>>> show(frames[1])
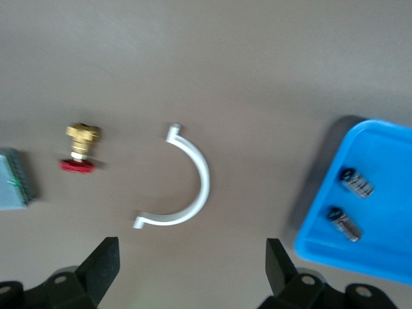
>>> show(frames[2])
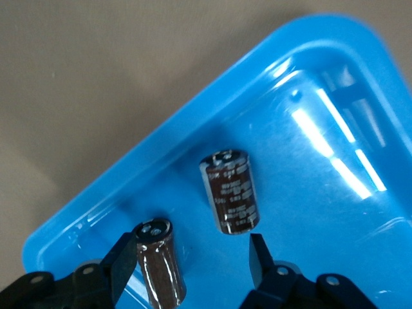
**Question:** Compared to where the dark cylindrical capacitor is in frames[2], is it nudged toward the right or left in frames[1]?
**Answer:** Right.

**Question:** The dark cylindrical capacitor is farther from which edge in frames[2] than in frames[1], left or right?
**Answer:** Right.

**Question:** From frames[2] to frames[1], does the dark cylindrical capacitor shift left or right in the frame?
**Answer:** Right.

